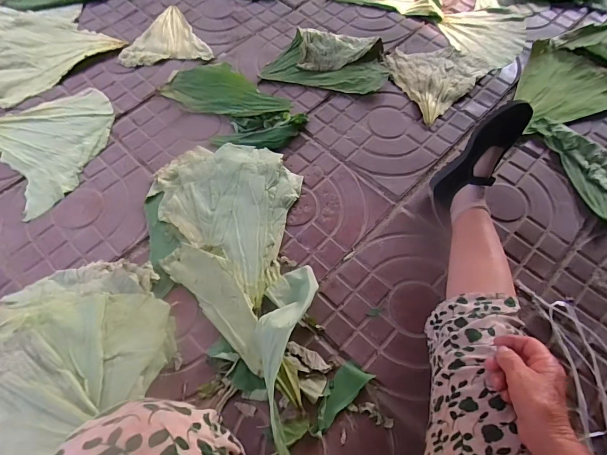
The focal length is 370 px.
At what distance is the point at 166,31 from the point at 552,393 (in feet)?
3.68

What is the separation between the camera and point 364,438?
58.1cm

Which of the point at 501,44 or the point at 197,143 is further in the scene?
the point at 501,44

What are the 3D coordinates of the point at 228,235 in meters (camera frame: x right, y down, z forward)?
(-0.140, 0.015, 0.722)

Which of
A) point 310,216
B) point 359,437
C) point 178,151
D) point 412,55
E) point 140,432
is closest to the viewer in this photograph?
point 140,432

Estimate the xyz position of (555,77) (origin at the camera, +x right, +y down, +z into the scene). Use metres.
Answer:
(0.632, -0.378, 0.904)

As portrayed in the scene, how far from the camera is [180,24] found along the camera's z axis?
3.372ft

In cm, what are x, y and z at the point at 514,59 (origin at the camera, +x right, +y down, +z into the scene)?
(55.2, -43.8, 94.6)

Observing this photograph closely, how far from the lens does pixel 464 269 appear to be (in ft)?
2.04

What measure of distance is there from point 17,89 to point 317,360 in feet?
3.06

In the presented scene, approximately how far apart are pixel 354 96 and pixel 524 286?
0.56 meters

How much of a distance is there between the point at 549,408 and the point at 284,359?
1.249ft

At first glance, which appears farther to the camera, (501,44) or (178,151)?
(501,44)

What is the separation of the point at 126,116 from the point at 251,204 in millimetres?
396

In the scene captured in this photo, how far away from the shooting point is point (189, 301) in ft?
2.23

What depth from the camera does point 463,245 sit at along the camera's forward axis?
2.095 feet

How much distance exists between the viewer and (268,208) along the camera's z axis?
745 millimetres

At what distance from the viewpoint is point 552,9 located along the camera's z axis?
1027mm

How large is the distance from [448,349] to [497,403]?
0.09 metres

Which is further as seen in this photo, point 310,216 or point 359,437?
point 310,216

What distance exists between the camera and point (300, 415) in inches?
22.99

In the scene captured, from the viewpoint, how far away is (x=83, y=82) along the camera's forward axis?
931 millimetres

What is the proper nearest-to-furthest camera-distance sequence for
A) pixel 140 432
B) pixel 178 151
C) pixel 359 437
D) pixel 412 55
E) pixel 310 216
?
pixel 140 432 → pixel 359 437 → pixel 310 216 → pixel 178 151 → pixel 412 55
